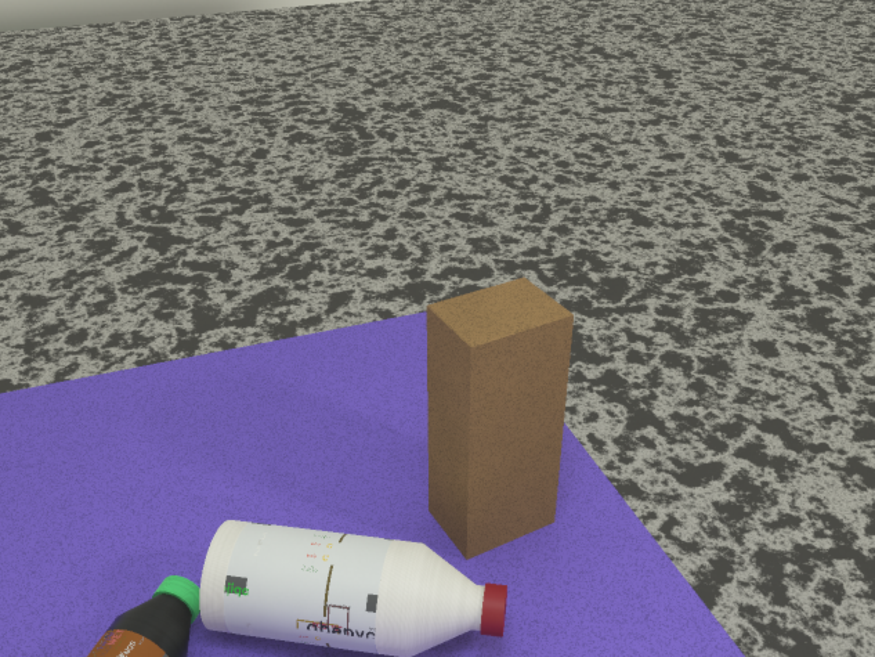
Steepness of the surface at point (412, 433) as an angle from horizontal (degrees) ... 0 degrees
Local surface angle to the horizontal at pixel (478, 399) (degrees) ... 90 degrees
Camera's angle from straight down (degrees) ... 57 degrees
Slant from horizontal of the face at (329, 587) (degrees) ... 39 degrees
